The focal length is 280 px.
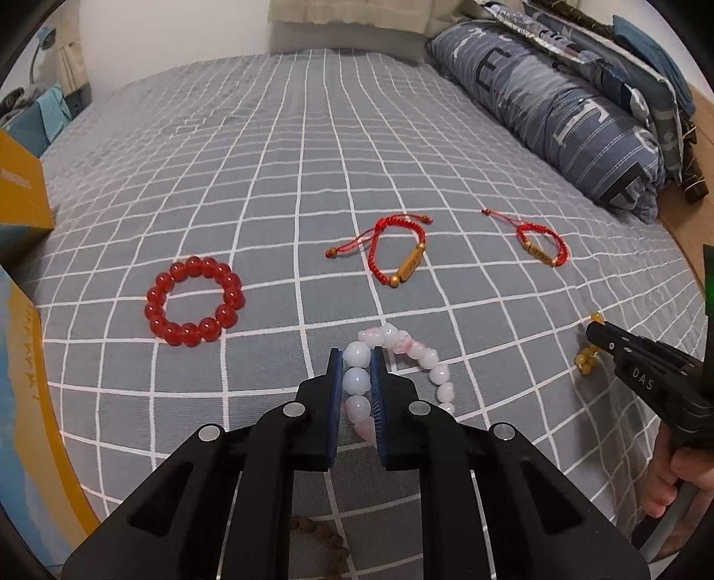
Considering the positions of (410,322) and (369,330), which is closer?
(369,330)

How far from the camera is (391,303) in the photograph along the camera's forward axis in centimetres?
18.2

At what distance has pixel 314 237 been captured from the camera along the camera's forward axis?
21.3 centimetres

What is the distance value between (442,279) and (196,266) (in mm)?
184

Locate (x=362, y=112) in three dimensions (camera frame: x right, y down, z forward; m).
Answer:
(0.014, -0.353, 0.453)

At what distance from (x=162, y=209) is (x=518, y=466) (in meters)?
0.321

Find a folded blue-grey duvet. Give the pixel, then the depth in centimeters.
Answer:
[558,115], 36.3 centimeters

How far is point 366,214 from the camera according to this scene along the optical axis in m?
0.238

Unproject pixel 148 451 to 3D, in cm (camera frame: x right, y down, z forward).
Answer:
(-11.8, 9.1, 10.4)

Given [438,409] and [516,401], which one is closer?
[438,409]

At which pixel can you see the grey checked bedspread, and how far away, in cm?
(312, 178), 27.1 cm

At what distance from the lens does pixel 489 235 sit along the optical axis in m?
0.242

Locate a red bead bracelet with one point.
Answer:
(193, 300)

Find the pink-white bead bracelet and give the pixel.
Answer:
(418, 352)

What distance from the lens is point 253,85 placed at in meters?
0.535

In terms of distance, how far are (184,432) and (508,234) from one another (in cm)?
31.7

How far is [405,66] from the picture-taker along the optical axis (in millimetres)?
694

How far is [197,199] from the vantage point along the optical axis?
9.26 inches

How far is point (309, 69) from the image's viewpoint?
23.74 inches

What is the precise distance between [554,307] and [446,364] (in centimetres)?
13.3

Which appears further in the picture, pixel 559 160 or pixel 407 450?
pixel 559 160
